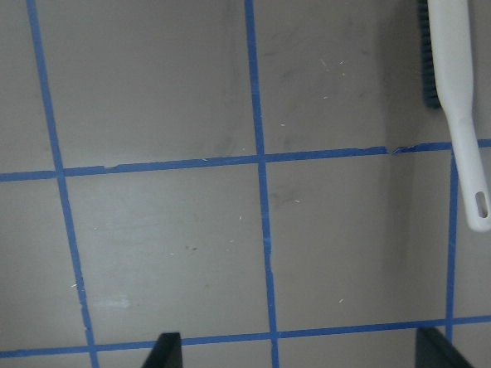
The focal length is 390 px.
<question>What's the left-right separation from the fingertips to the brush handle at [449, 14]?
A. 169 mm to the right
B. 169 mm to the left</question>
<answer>A</answer>
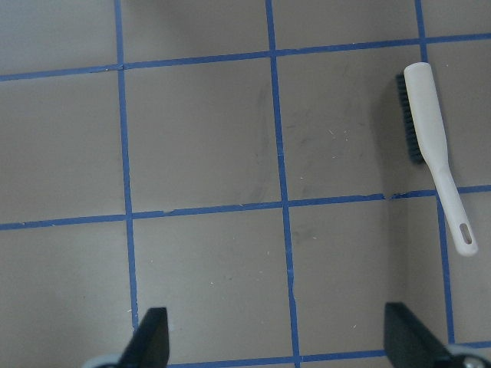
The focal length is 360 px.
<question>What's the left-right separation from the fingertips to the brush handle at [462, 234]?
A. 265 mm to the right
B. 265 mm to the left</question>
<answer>A</answer>
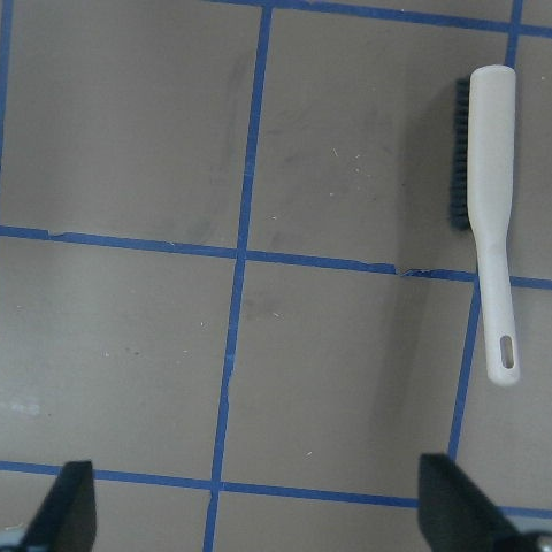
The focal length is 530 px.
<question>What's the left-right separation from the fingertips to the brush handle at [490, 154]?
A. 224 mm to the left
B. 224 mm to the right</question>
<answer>B</answer>
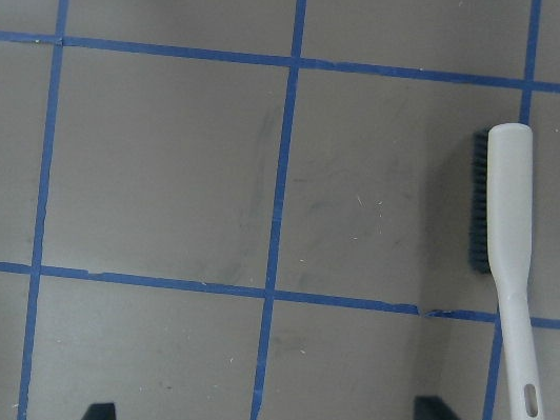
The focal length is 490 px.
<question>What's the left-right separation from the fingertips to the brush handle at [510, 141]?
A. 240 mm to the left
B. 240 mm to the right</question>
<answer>B</answer>
